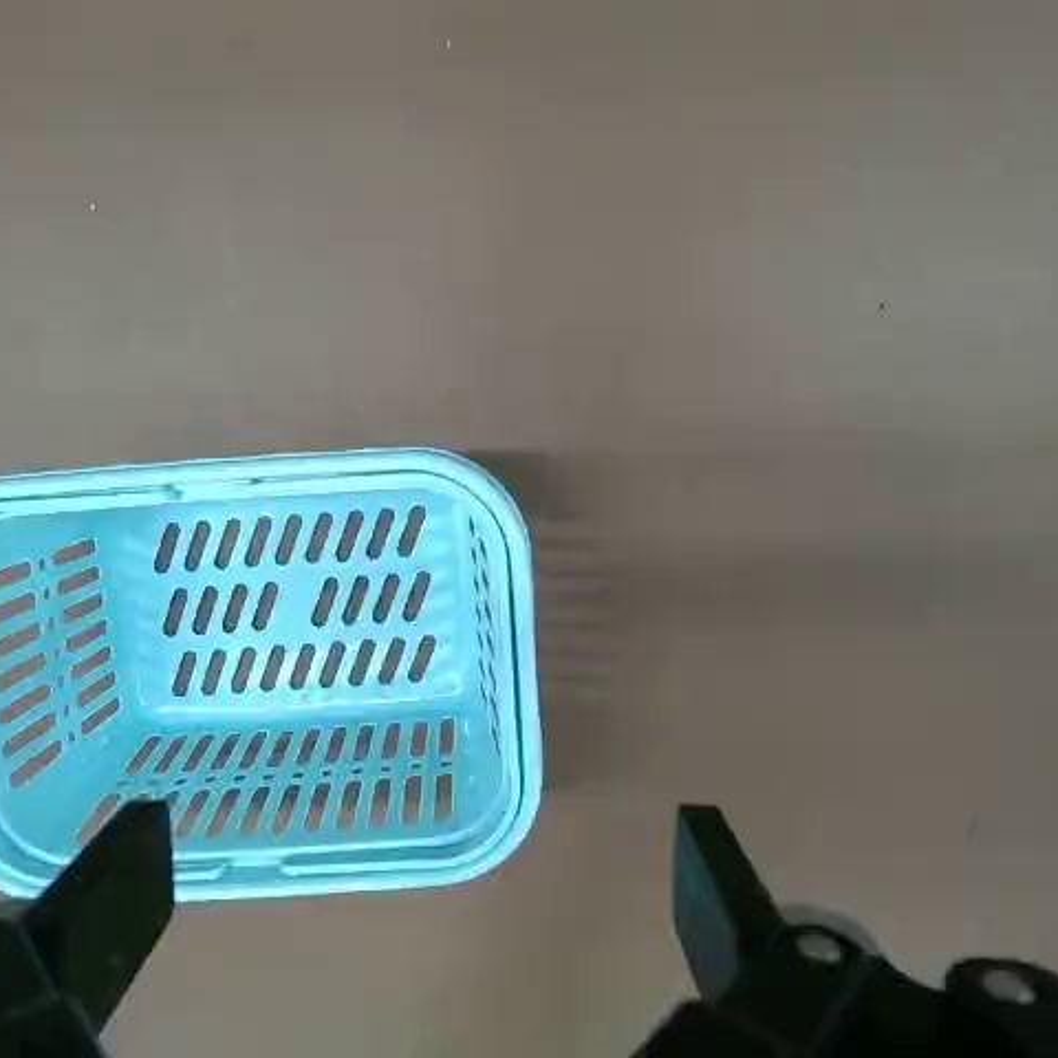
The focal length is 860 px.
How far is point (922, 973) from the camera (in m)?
0.673
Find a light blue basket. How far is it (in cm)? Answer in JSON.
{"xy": [281, 644], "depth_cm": 62.3}
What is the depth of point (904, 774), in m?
0.642
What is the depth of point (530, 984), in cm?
67.6
